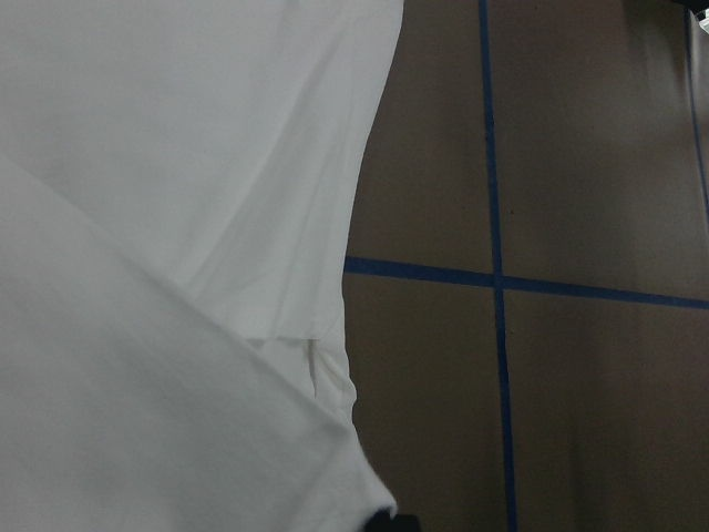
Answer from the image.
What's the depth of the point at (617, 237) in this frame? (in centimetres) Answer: 49.3 centimetres
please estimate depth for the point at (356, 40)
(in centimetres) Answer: 34.1 centimetres
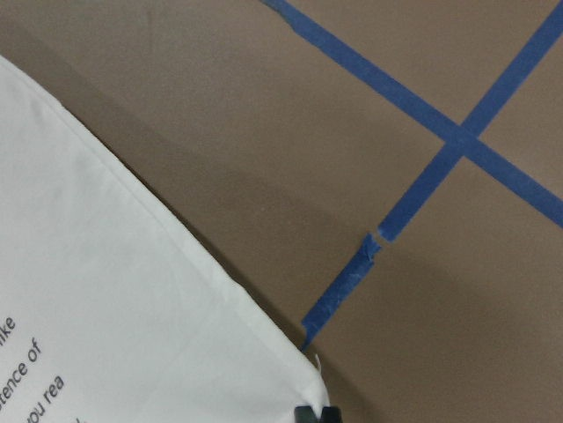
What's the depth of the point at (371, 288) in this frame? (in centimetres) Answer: 19.9 centimetres
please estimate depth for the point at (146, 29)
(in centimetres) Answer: 22.6 centimetres
